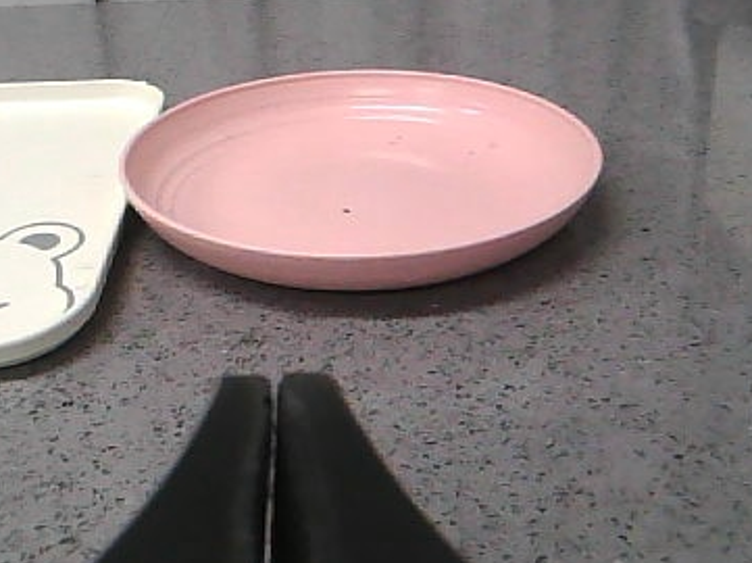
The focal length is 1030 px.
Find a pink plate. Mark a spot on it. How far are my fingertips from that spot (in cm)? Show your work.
Where the fingertips would meet: at (274, 452), depth: about 12.0 cm
Pink plate: at (348, 182), depth: about 44.8 cm
Forward = object depth - fingertip depth = 44.8 - 12.0 = 32.8 cm
Right of the fingertips: about 3.3 cm
Down from the fingertips: about -3.5 cm
Total distance = sqrt(forward^2 + right^2 + down^2) = sqrt(32.8^2 + 3.3^2 + (-3.5)^2) = 33.2 cm
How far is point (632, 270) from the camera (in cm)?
38.1
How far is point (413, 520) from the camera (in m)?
0.085
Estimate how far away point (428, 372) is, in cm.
32.8
